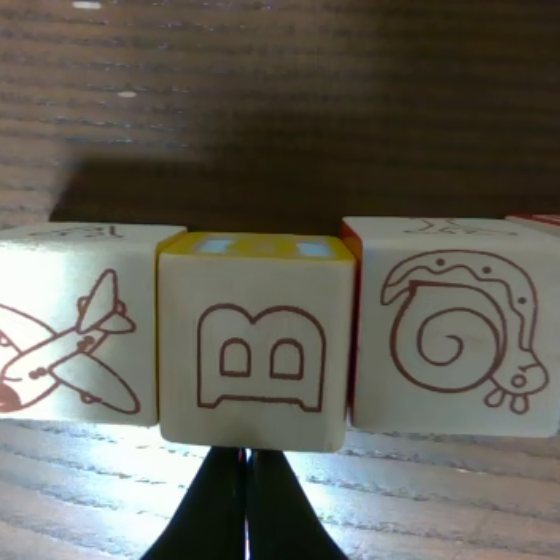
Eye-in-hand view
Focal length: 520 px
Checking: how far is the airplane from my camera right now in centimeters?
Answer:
7.8 centimetres
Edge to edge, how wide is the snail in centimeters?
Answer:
2.0 centimetres
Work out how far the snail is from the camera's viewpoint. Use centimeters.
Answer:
7.3 centimetres
